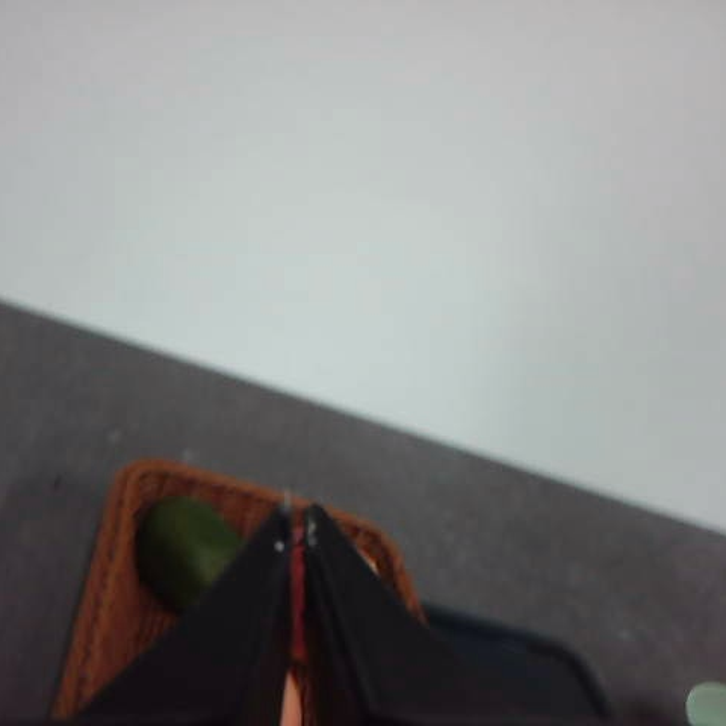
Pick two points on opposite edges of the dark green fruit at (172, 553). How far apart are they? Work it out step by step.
Physical size ≈ 5.8 cm
Edge pixels: (143, 583), (215, 511)
Size in the image = √((215 - 143)² + (583 - 511)²) = 102 px
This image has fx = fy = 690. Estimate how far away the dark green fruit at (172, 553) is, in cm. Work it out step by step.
Depth = focal length × physical size / size in the image = 690 × 5.8 / 102 = 39.2 cm
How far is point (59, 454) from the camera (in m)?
0.53
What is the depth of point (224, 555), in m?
0.40
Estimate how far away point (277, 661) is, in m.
0.10
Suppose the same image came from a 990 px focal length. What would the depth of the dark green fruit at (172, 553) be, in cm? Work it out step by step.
Depth = focal length × physical size / size in the image = 990 × 5.8 / 102 = 56.3 cm
